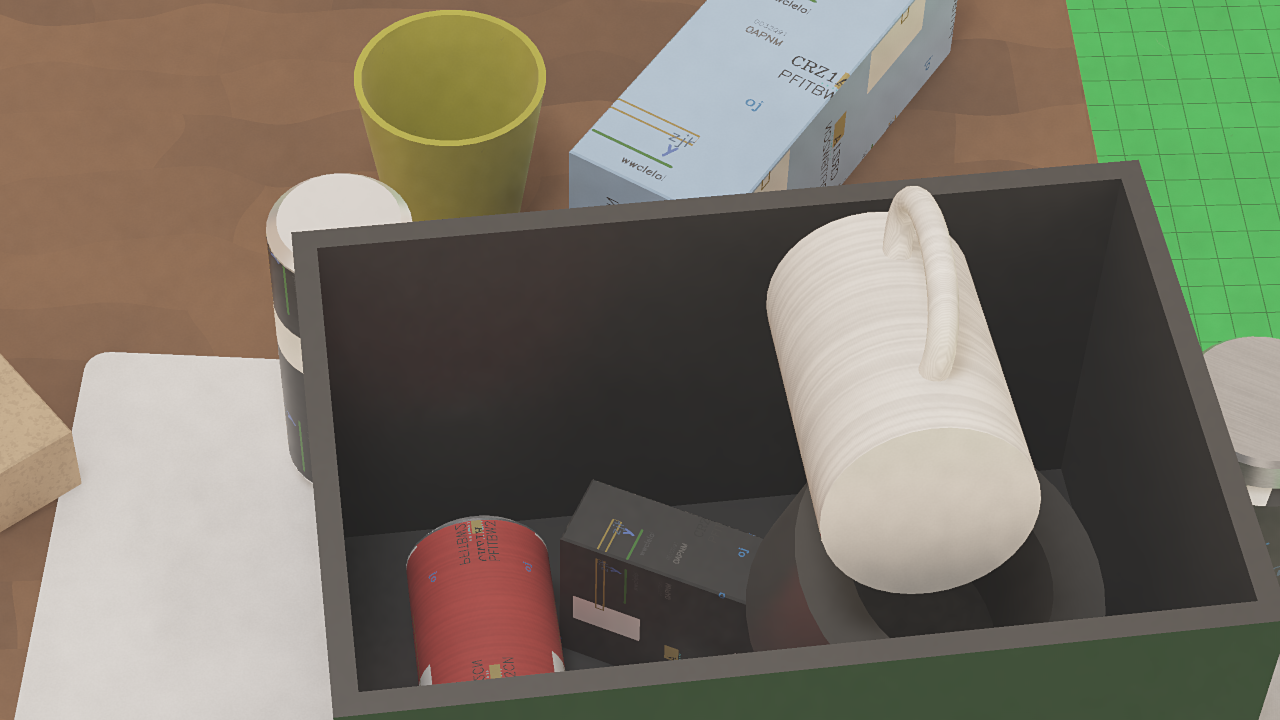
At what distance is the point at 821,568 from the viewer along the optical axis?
1.035 meters

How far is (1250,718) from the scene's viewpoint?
100.6 cm

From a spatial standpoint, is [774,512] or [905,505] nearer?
[905,505]

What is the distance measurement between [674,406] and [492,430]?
6.9cm

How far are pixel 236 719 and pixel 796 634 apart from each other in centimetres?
22.6

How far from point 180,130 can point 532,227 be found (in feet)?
1.026

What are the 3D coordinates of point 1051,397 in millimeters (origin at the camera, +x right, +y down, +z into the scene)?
(157, 14, 1175)

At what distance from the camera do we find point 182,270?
4.179 ft

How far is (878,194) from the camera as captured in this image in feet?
3.530

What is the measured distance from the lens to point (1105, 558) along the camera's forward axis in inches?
45.45

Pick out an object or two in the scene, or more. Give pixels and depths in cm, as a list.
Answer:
- cup (447,100): 128.6 cm

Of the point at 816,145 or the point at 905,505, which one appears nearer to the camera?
the point at 905,505

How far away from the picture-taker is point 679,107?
124.3 centimetres

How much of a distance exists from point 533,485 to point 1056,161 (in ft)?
0.980

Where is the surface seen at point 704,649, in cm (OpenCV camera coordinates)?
(2.3, 10.5, 111.4)

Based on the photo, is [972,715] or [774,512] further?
[774,512]

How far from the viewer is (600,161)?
1.223 meters

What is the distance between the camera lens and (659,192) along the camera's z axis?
3.980ft
